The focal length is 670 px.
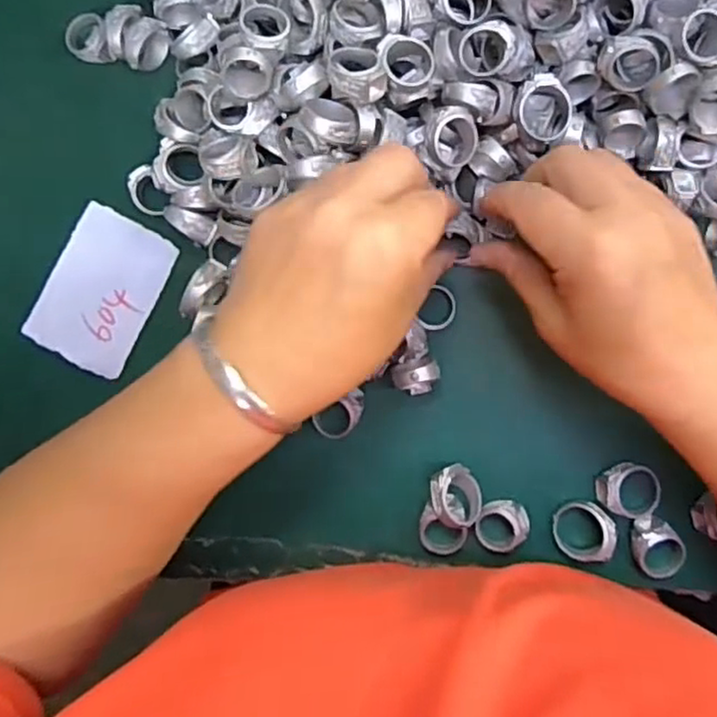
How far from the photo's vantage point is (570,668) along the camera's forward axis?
0.798 feet

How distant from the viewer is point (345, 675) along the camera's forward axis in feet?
0.783

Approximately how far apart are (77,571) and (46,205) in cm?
18.8

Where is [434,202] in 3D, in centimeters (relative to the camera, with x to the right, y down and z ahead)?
(3.2, -6.5, 26.7)

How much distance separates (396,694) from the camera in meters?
0.233

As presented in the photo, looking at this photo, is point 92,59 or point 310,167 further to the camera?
point 92,59

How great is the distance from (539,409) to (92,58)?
293 mm

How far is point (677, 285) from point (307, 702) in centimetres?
18.9

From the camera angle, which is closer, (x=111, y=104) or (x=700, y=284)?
(x=700, y=284)

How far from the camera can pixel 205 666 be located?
0.789 feet

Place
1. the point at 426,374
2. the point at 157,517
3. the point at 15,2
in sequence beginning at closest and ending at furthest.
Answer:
the point at 157,517
the point at 426,374
the point at 15,2

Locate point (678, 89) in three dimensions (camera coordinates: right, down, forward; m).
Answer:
(0.151, -0.126, 0.284)

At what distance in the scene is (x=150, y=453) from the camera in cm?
27.3

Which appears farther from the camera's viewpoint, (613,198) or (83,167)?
(83,167)

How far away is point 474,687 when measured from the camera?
236 mm

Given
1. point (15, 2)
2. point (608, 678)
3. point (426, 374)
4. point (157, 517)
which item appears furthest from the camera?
point (15, 2)

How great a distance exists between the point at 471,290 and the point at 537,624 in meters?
0.151

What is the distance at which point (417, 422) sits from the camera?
34.5 cm

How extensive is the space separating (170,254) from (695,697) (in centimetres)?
29.4

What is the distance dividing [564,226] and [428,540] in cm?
17.5

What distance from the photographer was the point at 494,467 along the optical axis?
0.343 meters

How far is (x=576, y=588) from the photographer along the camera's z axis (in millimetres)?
288

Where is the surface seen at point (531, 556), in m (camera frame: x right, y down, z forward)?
(0.087, 0.094, 0.341)
